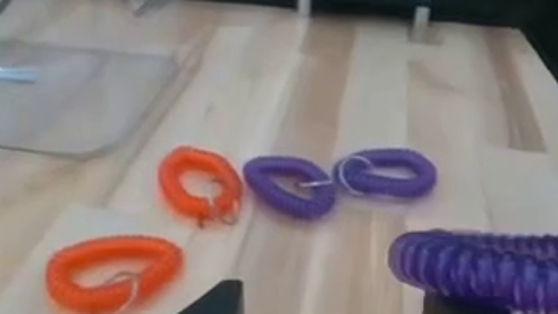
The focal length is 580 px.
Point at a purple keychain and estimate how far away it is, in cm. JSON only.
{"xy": [355, 171], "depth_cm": 33.2}
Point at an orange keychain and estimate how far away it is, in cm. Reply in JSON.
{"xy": [188, 158], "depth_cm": 33.5}
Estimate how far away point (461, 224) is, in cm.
30.8
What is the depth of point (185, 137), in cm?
37.0
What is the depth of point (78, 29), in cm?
31.1
